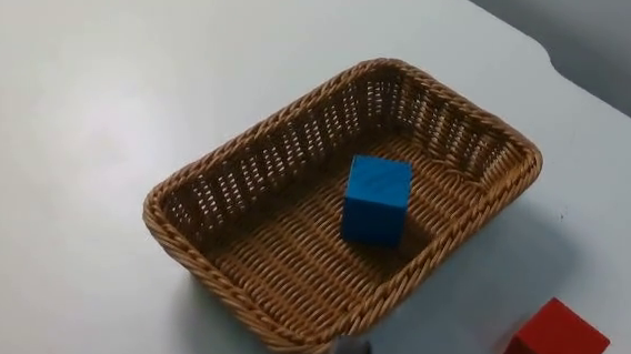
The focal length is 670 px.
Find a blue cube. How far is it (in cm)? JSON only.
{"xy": [378, 192], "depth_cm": 53.1}
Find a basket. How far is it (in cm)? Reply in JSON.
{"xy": [249, 216], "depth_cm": 58.0}
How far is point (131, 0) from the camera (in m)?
0.788
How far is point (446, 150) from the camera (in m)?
0.633
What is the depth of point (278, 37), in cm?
76.3
